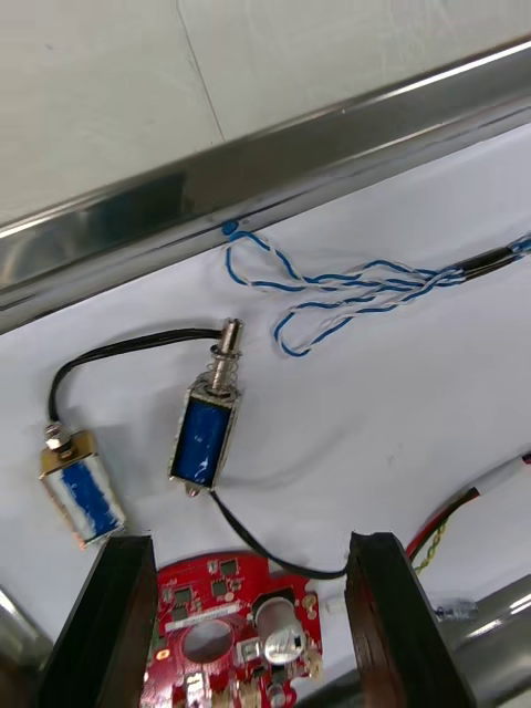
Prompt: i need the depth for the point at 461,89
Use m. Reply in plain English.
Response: The z-distance from the camera to the point at 461,89 is 0.096 metres.

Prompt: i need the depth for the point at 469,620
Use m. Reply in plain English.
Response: The z-distance from the camera to the point at 469,620 is 0.211 metres.

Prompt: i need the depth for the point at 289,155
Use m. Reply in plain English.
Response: The z-distance from the camera to the point at 289,155 is 0.092 metres.

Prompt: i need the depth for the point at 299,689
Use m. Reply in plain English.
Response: The z-distance from the camera to the point at 299,689 is 0.201 metres.

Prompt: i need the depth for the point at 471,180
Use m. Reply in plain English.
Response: The z-distance from the camera to the point at 471,180 is 0.136 metres.

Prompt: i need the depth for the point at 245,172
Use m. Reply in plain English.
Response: The z-distance from the camera to the point at 245,172 is 0.091 metres.

